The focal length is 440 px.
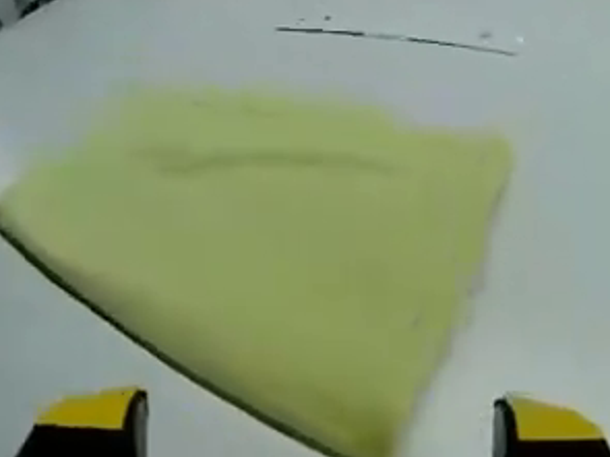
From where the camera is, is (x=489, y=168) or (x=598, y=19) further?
(x=598, y=19)

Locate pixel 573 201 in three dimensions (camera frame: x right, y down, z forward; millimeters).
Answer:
(160, -13, 225)

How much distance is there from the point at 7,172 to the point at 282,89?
30.0 centimetres

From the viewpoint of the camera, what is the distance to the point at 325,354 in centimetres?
19.0

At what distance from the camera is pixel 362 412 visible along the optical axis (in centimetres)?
16.8

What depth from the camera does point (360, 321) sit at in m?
0.199

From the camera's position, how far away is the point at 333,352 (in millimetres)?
190

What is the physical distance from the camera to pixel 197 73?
44.4 centimetres

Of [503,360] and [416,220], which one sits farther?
[416,220]

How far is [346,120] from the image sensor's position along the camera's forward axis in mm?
318

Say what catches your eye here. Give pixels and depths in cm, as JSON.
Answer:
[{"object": "folded yellow garment", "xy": [269, 226], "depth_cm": 25.3}]

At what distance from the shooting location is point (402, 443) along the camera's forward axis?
0.155m

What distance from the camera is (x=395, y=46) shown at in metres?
0.413

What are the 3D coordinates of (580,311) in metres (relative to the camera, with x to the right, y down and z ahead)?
(0.131, 0.042, 0.177)

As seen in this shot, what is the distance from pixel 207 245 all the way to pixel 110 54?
488 millimetres

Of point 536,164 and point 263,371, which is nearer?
point 263,371

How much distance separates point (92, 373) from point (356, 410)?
13.4 cm

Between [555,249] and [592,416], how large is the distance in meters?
0.095
